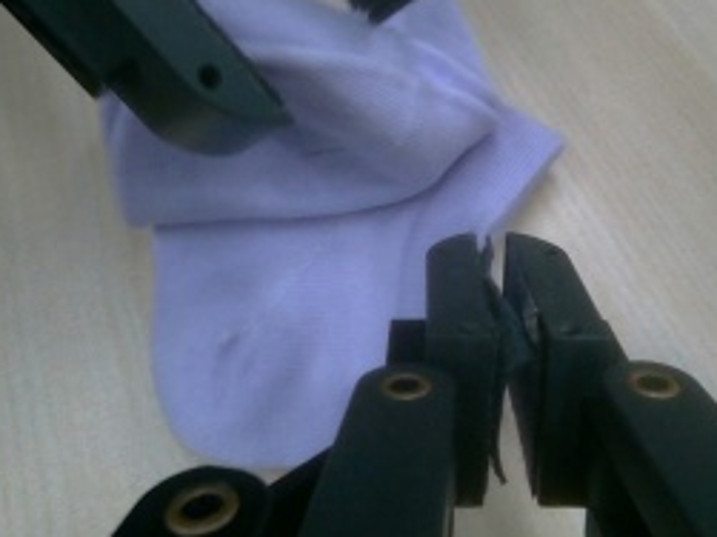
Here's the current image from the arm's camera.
Which is at less depth: point (18, 458) or point (24, 104)?

point (18, 458)

Going by depth from the camera, is point (584, 478) the nearer one relative to the sock at (289, 255)? (Y/N)

Y

Point (201, 181) vs point (504, 98): is the first one farther from the camera? (Y/N)

N

please estimate depth for point (32, 221)

16.4 centimetres

How far does the camera sit from point (195, 412)?

13.7 centimetres

